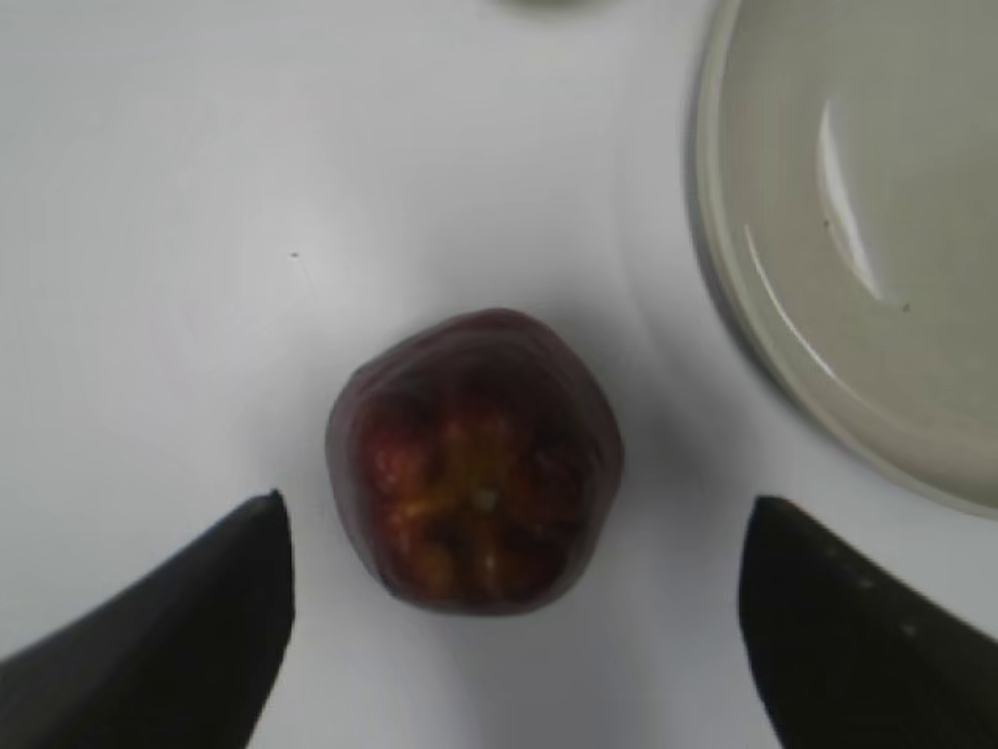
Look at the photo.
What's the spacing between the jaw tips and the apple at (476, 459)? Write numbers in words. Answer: three centimetres
